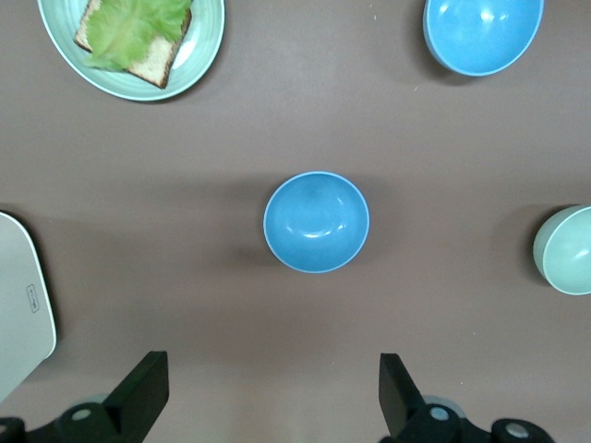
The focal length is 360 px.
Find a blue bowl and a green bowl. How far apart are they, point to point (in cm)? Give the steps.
Blue bowl: pixel (317, 214), depth ≈ 49.5 cm
Green bowl: pixel (563, 239), depth ≈ 52.8 cm
Gap in the image plane ≈ 37.1 cm
Depth gap = 52.8 - 49.5 = 3.3 cm
Distance = sqrt(gap in the image plane^2 + depth gap^2) = sqrt(37.1^2 + 3.3^2) = 37.2 cm
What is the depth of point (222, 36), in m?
0.42
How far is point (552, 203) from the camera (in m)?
0.52
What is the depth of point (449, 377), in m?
0.60
